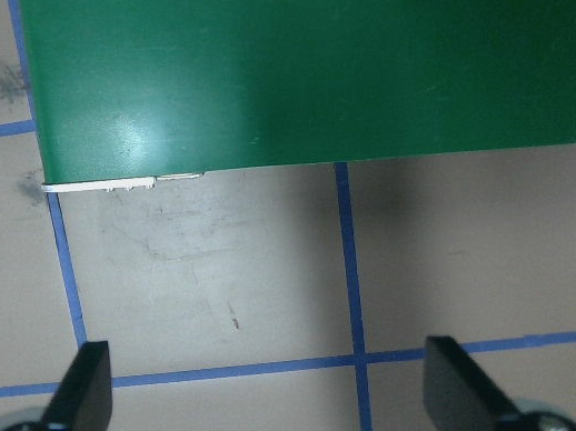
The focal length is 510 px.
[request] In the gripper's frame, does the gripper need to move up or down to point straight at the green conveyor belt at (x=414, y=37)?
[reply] up
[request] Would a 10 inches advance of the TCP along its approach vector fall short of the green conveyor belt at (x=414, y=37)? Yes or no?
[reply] no
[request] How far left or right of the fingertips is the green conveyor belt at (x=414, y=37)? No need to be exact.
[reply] 0.11 metres right
